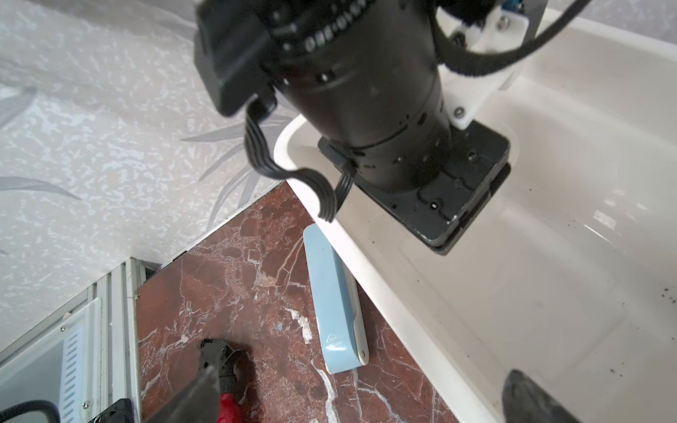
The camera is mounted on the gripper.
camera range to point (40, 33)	32.1 cm
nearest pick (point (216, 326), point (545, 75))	point (545, 75)
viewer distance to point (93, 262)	51.4 cm
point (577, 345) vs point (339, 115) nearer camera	point (339, 115)
